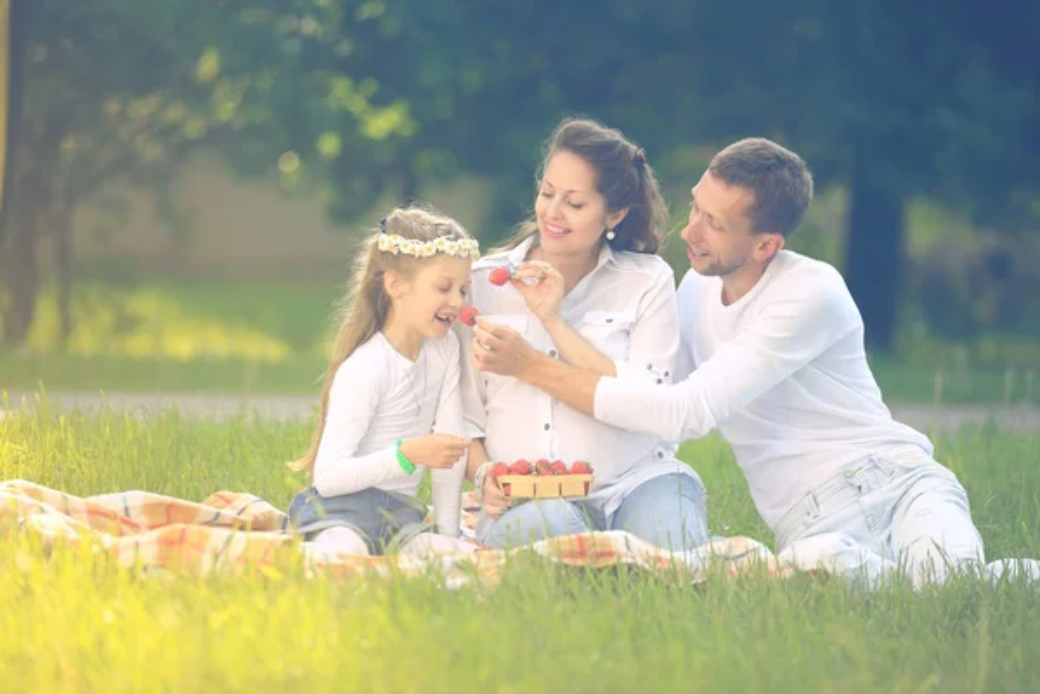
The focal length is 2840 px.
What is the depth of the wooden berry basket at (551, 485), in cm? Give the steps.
Opposite edges: (499, 485), (591, 484)
Physical size ≈ 29.5 cm
Size in the image = √((591 − 499)² + (485 − 484)²) = 92 px
Depth = focal length × physical size ÷ size in the image = 2840 × 29.5 ÷ 92 = 910.7 cm
